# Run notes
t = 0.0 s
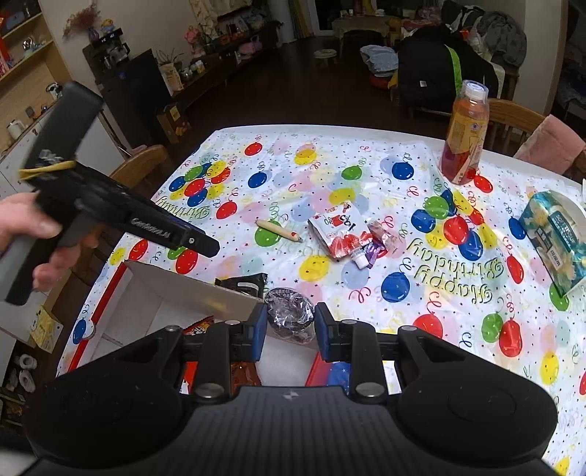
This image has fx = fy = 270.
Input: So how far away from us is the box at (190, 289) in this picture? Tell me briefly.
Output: Around 305 mm.
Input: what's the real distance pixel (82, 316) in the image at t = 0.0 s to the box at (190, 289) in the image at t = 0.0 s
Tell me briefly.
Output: 313 mm
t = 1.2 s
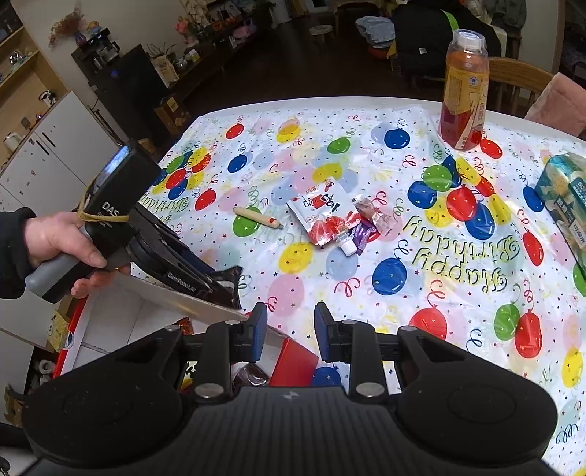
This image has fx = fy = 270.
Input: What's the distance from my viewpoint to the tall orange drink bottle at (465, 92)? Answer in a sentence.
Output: That's 266 mm.
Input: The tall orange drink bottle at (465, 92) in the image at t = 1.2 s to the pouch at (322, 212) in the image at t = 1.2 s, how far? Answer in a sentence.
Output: The distance is about 260 mm.
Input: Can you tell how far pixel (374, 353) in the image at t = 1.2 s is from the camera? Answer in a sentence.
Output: That's 73 mm.
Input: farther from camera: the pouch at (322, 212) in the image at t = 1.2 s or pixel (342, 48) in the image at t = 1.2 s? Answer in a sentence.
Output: The more distant is pixel (342, 48) in the image at t = 1.2 s.
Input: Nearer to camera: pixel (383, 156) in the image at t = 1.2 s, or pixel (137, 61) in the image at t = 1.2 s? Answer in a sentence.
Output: It's pixel (383, 156) in the image at t = 1.2 s.
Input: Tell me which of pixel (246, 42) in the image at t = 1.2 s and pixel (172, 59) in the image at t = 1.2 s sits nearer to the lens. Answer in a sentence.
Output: Pixel (172, 59) in the image at t = 1.2 s is closer to the camera.
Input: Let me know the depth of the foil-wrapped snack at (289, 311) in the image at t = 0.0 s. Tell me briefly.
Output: Somewhere near 147 mm.
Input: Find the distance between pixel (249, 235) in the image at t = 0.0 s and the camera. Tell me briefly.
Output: Roughly 441 mm.
